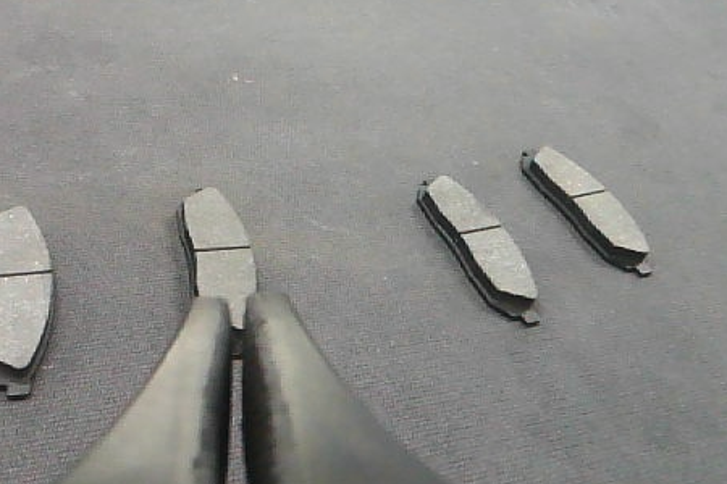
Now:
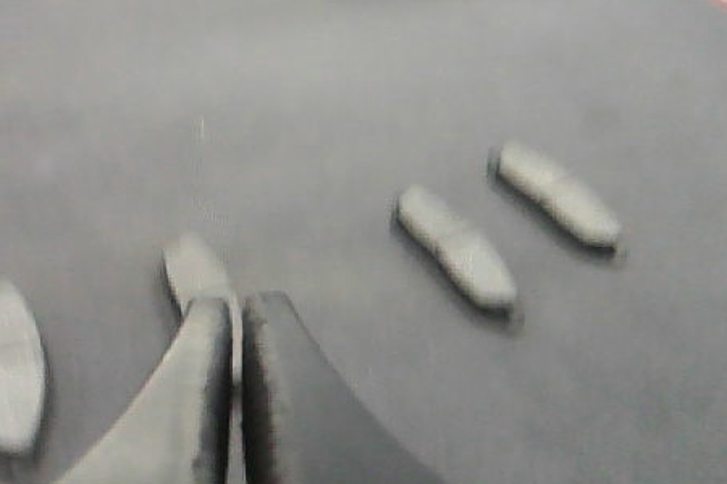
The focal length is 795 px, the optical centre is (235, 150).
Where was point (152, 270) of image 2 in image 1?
[170, 212]
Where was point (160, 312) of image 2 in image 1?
[174, 256]
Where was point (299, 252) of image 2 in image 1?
[320, 218]
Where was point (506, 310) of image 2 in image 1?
[522, 310]
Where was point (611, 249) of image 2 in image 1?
[636, 264]
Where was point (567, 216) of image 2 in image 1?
[597, 223]
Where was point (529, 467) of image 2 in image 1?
[527, 465]
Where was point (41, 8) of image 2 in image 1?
out of view
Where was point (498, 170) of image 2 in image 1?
[529, 170]
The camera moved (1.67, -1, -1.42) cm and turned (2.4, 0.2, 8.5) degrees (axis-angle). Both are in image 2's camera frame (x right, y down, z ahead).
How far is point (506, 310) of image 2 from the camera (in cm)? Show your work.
In image 1: (522, 310)
Lens distortion: small
With the camera's turn undone = (522, 310) rotated by (-2.4, -0.2, -8.5) degrees = (544, 300)
Disparity in x = 544 − 506 = 38 px
Pixels from centre = 544 − 235 = 309 px
Depth = (focal length × move right − pixels from centre × move ahead) ÷ disparity = (795 × 1.67 − 309 × (-1.42)) ÷ 38 = (1327.65 − (-438.78)) ÷ 38 = 1766.43 ÷ 38 = 46.5 cm
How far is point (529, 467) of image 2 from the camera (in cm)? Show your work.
In image 1: (527, 465)
Lens distortion: small
With the camera's turn undone = (527, 465) rotated by (-2.4, -0.2, -8.5) degrees = (575, 456)
Disparity in x = 575 − 529 = 46 px
Pixels from centre = 575 − 235 = 340 px
Depth = (focal length × move right − pixels from centre × move ahead) ÷ disparity = (795 × 1.67 − 340 × (-1.42)) ÷ 46 = (1327.65 − (-482.8)) ÷ 46 = 1810.45 ÷ 46 = 39.4 cm
